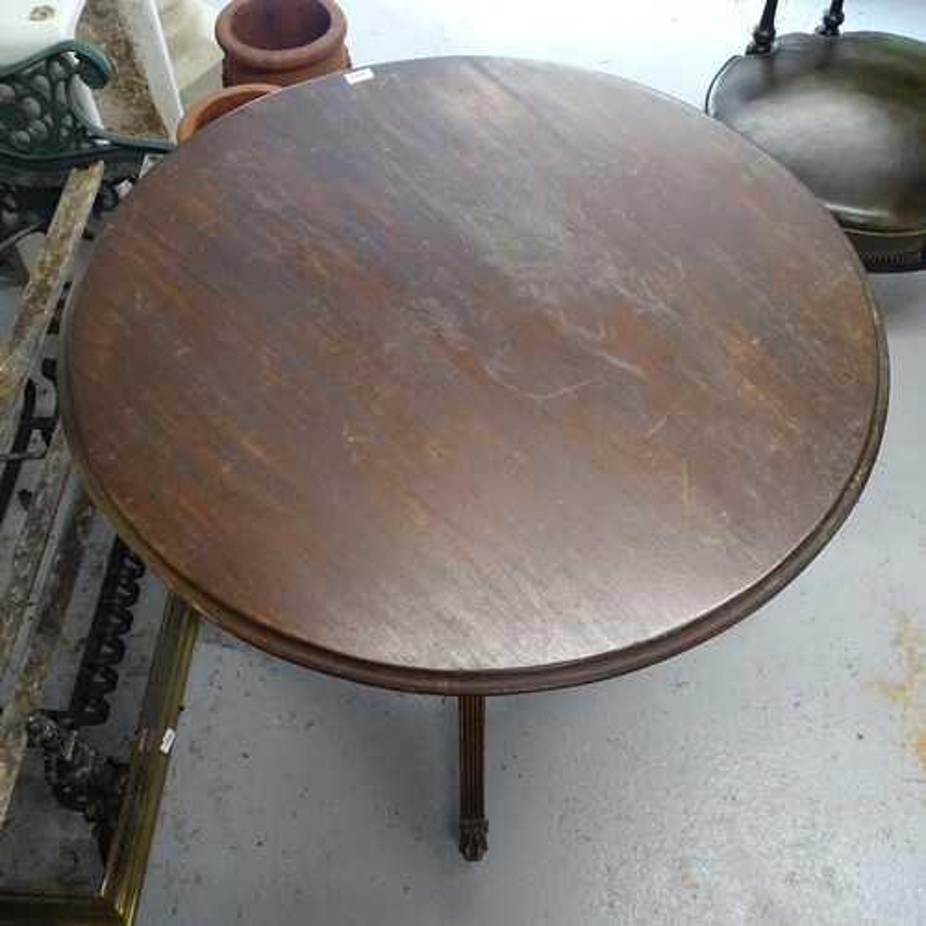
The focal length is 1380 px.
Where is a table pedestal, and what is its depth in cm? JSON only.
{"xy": [473, 778], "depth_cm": 205.5}
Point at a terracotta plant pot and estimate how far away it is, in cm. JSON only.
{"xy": [219, 106], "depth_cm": 262.3}
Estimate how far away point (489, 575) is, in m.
1.653
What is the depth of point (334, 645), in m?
1.616
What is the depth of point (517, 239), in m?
1.922
